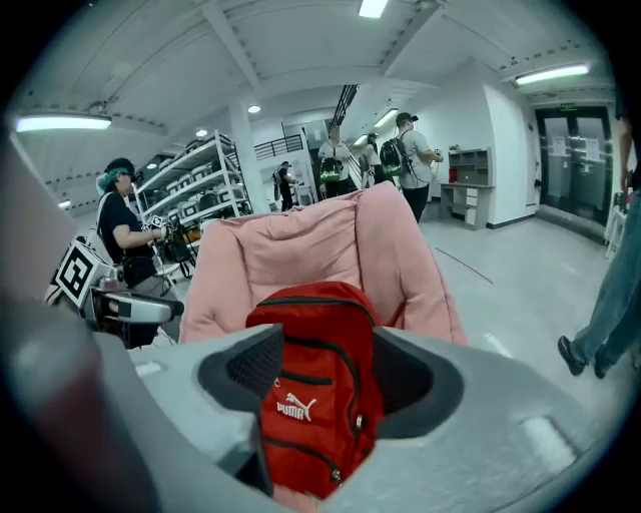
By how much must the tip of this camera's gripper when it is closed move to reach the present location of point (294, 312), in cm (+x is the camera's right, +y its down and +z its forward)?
(-4.5, 5.4, 16.1)

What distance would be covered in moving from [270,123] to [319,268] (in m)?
5.280

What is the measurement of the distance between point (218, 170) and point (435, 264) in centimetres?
258.2

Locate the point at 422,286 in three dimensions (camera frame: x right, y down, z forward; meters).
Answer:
(0.196, 0.063, 0.267)

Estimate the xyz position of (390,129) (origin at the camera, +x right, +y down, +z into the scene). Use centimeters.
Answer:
(196.7, -366.7, 352.0)

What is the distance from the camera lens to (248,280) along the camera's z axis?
44.8 centimetres

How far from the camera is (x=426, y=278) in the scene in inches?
10.55

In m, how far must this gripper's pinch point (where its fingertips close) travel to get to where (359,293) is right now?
0.169

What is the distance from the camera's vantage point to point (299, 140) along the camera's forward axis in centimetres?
383.8

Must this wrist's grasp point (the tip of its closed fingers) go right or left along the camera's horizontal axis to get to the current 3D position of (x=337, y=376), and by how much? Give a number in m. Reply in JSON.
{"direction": "right", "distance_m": 0.032}

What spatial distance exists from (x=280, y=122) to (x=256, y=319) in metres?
5.388

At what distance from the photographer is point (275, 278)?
1.442 ft

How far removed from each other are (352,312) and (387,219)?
0.787 feet

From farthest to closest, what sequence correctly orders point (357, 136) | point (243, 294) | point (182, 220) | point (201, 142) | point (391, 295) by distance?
point (357, 136) → point (182, 220) → point (201, 142) → point (243, 294) → point (391, 295)

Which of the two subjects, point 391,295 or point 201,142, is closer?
point 391,295

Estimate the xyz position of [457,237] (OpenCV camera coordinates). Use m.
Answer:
(1.968, -0.238, 1.802)

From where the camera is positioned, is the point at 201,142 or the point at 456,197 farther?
the point at 456,197

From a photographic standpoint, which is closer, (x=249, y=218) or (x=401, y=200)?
(x=401, y=200)

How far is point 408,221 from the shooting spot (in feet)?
1.069

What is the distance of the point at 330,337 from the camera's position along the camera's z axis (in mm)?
258

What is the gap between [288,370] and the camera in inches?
10.30

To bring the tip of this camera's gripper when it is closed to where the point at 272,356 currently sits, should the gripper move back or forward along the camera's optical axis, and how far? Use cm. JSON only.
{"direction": "back", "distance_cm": 2.8}

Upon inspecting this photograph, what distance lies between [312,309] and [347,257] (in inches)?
8.15

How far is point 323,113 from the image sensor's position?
12.412 feet

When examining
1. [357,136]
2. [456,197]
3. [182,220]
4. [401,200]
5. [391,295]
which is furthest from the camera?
[357,136]

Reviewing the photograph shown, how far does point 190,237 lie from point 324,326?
118.73 inches

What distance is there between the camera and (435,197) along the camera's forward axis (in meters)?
2.749
